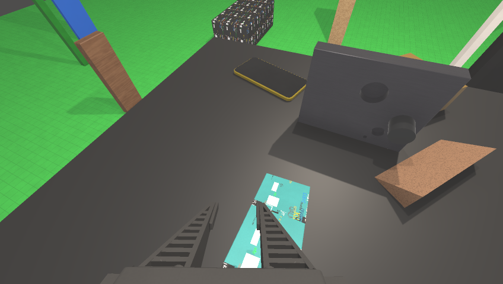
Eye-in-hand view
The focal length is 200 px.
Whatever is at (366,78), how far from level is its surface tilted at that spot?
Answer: 90°
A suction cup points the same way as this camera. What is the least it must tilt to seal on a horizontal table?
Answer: 37°
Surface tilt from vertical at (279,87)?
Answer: 90°
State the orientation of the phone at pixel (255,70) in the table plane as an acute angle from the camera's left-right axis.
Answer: 41°
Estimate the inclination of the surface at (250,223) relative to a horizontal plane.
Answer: 25°
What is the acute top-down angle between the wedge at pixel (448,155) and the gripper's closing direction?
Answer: 27°
